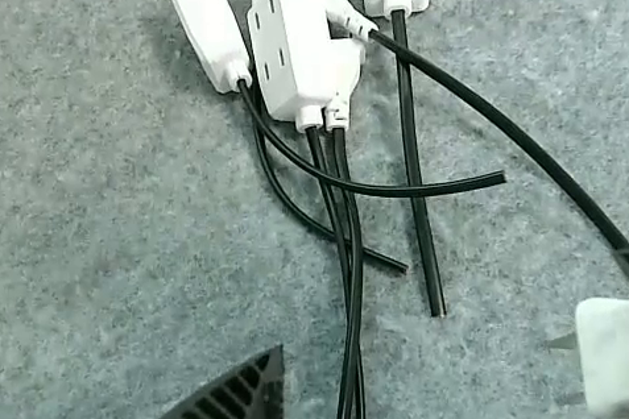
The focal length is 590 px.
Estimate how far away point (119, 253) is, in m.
0.241
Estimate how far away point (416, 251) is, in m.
0.221
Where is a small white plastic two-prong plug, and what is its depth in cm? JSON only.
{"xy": [347, 52], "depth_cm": 24.0}
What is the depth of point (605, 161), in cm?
22.0
